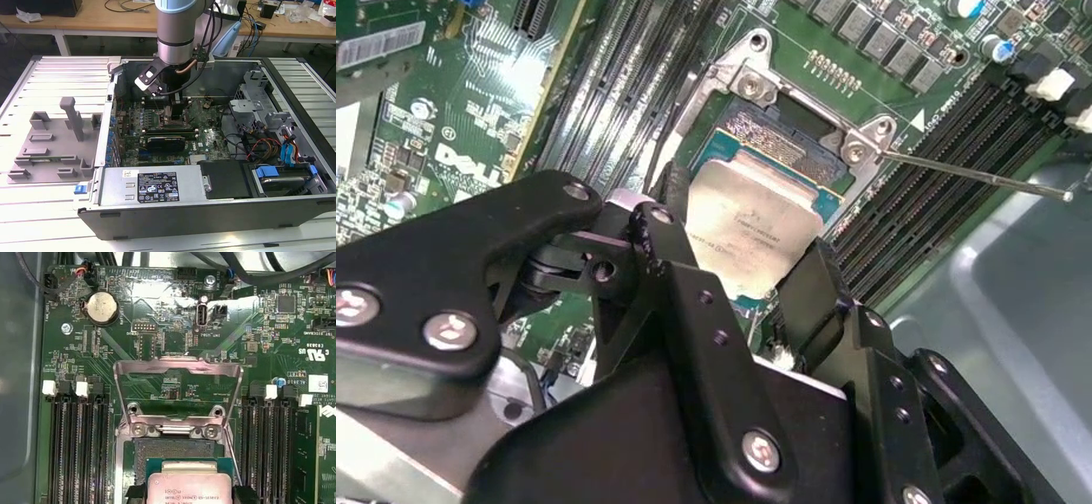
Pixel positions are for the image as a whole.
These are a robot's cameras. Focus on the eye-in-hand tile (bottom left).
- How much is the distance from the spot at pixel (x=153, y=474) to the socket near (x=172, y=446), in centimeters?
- around 4.8 centimeters
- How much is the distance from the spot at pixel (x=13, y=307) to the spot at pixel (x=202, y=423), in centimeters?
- around 13.2 centimeters
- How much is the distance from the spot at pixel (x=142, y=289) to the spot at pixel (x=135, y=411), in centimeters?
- around 8.2 centimeters
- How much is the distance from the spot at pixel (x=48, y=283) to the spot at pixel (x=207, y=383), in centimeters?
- around 12.3 centimeters
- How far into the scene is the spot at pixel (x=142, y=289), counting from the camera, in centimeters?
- around 20.1 centimeters
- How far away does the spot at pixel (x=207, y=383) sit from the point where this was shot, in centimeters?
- around 19.7 centimeters
